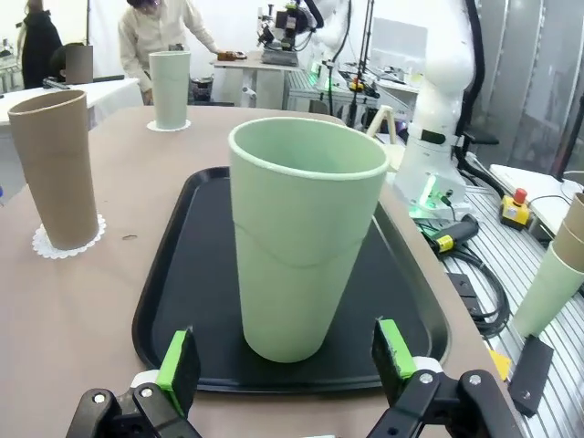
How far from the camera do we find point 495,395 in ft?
0.257

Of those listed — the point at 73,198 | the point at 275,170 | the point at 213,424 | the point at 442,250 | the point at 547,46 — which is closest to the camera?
the point at 275,170

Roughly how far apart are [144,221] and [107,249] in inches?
2.47

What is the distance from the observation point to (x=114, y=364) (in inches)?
7.67

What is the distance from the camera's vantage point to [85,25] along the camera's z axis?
6.474 ft

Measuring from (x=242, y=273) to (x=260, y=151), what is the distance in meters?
0.073

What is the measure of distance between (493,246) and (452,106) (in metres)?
0.331

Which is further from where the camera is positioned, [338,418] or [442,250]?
[442,250]

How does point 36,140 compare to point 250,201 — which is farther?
point 36,140

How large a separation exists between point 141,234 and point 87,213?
64 millimetres

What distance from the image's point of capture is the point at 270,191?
0.144 meters

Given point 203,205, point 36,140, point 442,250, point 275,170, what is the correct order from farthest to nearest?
1. point 442,250
2. point 203,205
3. point 36,140
4. point 275,170

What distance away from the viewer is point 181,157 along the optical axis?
0.517m

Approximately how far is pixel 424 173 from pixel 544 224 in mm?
393

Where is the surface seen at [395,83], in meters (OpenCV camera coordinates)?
(0.725, -0.950, 2.002)

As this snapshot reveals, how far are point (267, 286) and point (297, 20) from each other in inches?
30.06

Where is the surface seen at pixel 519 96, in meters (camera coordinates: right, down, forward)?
(2.112, -1.174, 2.323)

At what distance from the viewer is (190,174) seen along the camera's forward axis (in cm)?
46.6

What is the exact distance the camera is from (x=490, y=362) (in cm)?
22.0

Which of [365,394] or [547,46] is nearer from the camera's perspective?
[365,394]

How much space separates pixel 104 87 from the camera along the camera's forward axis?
3.641 feet

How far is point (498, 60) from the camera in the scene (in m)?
2.499

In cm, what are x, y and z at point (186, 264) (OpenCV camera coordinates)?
(-9.2, 3.5, 29.2)
